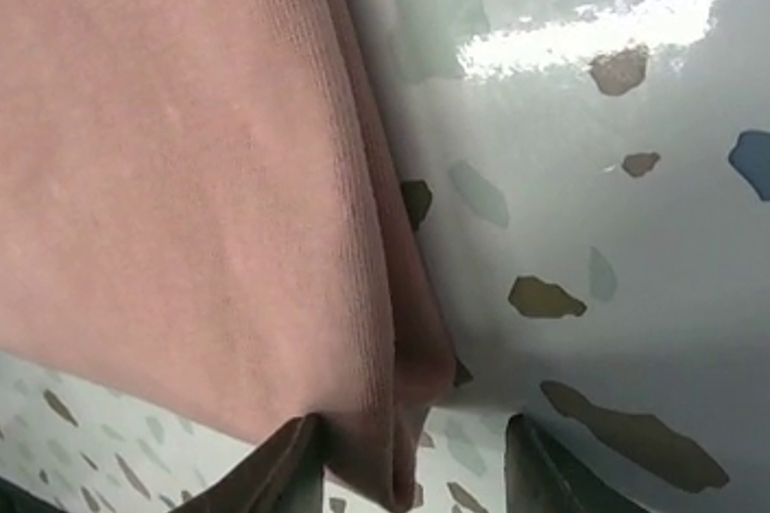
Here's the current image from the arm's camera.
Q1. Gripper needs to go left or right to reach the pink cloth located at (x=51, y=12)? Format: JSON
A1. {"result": "left"}

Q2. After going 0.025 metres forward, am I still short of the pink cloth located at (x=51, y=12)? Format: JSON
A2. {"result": true}

